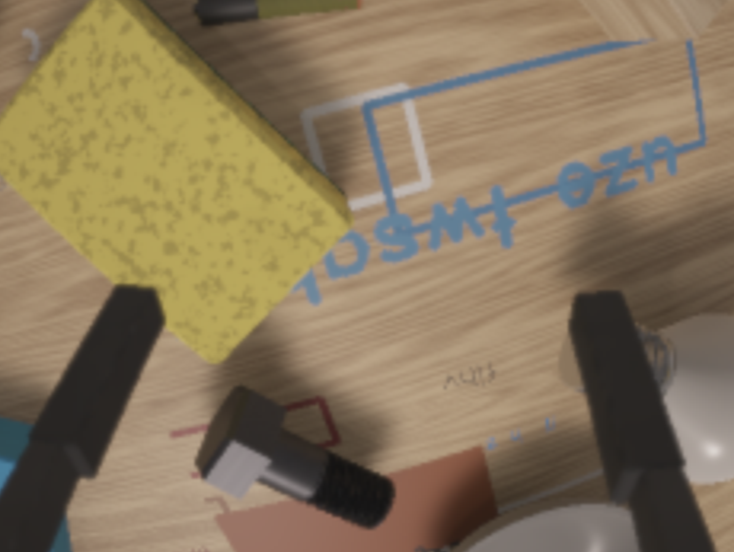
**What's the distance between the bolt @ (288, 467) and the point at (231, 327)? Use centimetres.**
5.0 centimetres

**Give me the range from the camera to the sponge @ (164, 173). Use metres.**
0.138 metres

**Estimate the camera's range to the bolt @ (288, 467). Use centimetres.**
17.3 centimetres

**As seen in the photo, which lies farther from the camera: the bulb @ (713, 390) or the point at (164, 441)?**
The point at (164, 441)

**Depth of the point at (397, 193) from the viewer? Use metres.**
0.173 metres

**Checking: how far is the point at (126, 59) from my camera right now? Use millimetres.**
127 millimetres

